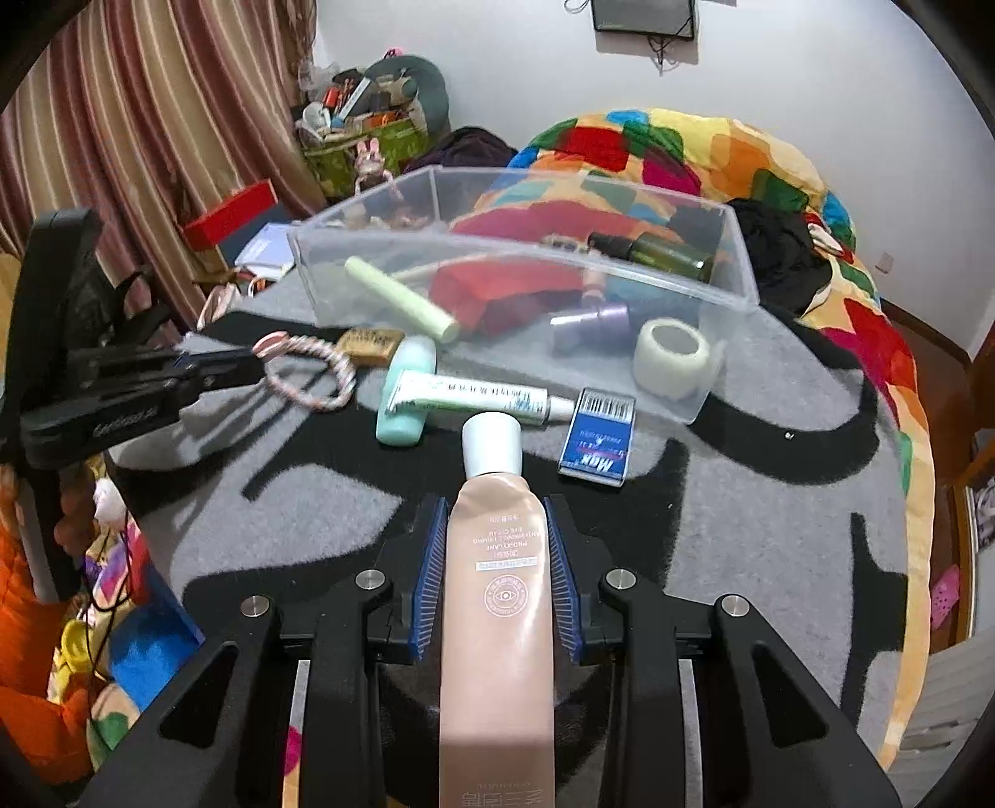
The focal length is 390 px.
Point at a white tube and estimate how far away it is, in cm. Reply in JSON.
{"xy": [420, 391], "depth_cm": 16.9}
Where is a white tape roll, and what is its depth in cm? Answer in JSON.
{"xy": [671, 352], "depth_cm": 14.9}
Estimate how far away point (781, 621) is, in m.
0.100
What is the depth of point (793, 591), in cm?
10.7
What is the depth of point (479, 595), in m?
0.093
